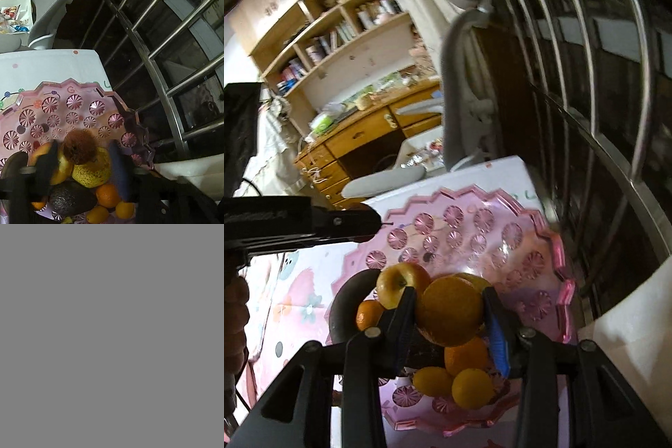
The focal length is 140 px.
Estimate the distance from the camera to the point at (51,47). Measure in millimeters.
The depth is 430 millimeters.

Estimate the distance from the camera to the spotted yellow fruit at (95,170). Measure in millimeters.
I'd say 200 millimeters.

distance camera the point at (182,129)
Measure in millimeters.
Roughly 344 millimeters.

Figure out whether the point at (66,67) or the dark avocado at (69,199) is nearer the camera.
Going with the dark avocado at (69,199).

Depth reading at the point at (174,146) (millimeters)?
356 millimeters.

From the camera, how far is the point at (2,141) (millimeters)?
Depth: 151 millimeters.

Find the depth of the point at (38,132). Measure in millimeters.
Around 213 millimeters.

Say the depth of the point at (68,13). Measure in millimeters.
Somewhere near 576 millimeters.

